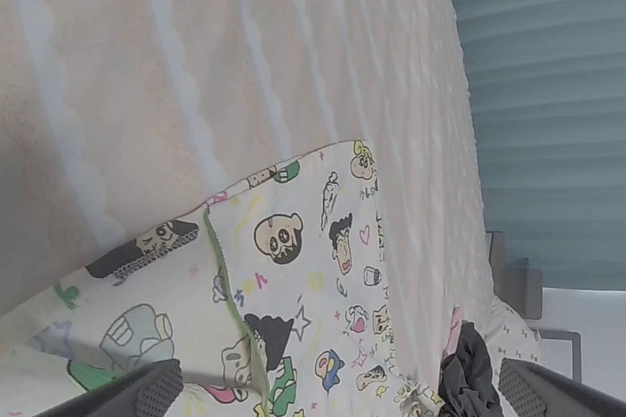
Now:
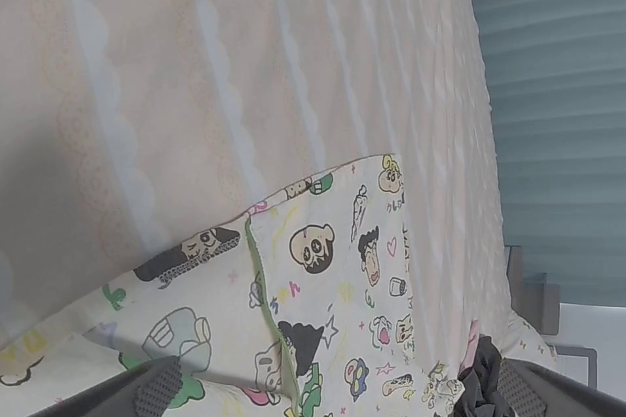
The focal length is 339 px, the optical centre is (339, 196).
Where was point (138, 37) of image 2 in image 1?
[86, 26]
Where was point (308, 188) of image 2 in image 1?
[272, 176]
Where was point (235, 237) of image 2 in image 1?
[193, 229]
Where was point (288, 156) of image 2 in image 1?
[250, 144]
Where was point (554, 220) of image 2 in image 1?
[536, 205]
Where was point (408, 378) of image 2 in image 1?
[381, 372]
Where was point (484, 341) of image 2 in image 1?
[467, 327]
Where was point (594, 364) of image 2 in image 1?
[578, 347]
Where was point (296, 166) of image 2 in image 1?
[259, 155]
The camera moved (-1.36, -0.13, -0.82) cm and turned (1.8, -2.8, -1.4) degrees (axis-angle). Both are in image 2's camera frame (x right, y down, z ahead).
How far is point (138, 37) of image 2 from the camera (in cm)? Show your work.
In image 1: (86, 26)
Lens distortion: too large to triangulate
Depth ≈ 15.3 cm
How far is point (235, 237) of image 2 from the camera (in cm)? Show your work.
In image 1: (193, 229)
Lens distortion: too large to triangulate
Depth ≈ 20.4 cm
